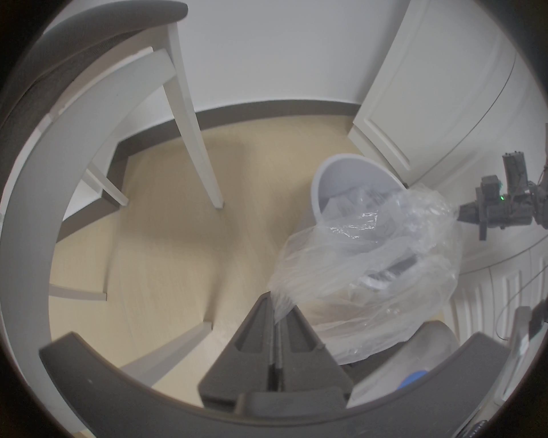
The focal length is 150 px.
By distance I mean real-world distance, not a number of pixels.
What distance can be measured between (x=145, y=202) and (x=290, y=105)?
751 millimetres

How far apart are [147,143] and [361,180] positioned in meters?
0.792

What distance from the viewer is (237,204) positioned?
0.437m

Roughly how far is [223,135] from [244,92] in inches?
7.93

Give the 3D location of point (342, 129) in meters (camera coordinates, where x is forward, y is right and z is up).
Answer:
(0.685, 0.377, 0.495)

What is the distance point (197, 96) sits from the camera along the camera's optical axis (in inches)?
16.55

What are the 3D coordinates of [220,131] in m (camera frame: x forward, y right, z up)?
(0.567, -0.232, 0.389)

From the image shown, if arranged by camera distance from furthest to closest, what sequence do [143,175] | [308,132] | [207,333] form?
[308,132], [143,175], [207,333]

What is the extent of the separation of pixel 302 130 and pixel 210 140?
16.45 inches

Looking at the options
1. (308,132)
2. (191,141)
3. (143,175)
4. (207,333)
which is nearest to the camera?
(191,141)

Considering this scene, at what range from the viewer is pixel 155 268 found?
0.332 metres

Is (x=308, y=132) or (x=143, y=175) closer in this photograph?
(x=143, y=175)

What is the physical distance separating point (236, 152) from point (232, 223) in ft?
0.948

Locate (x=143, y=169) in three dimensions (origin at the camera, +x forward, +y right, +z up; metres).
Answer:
(0.451, -0.515, 0.201)

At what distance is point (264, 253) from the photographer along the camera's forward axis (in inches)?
15.32

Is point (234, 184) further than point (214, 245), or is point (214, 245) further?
point (234, 184)

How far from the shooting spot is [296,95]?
567 millimetres

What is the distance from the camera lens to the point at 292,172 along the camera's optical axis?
511mm

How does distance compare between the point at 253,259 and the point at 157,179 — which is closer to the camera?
the point at 253,259

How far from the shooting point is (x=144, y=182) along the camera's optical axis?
43.0 cm

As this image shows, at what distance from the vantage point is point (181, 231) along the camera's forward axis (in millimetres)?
384

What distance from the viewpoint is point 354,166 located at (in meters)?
0.254

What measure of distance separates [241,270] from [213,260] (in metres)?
0.080
